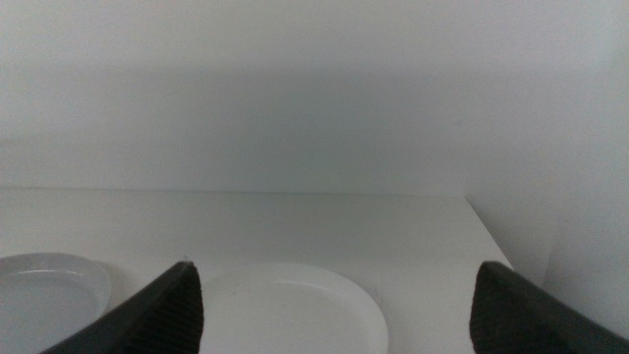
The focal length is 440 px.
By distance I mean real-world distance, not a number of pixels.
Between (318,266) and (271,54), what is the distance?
285 mm

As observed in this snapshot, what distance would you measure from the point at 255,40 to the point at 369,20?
0.489 ft

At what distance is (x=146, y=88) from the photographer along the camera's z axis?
1.999ft

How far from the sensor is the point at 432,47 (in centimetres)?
57.7

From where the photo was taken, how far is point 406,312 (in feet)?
1.382

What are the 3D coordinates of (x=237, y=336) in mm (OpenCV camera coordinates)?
(-61, 136, 384)

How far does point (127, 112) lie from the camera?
2.043 ft

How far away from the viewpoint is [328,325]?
0.400 meters

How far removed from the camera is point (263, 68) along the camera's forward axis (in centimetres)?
59.4

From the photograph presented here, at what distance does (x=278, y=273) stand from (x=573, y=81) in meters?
0.461

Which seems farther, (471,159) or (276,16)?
(471,159)

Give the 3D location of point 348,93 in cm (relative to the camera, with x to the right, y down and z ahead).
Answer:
(5.5, -11.6, 60.3)

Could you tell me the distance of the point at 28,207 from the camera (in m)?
0.615

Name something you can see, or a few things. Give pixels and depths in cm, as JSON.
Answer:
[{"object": "white bowl", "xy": [294, 310], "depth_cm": 41.9}]

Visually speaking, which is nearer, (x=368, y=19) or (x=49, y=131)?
(x=368, y=19)

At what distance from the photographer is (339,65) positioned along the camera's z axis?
0.589m

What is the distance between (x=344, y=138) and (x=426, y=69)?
0.141 m

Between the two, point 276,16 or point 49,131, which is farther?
point 49,131
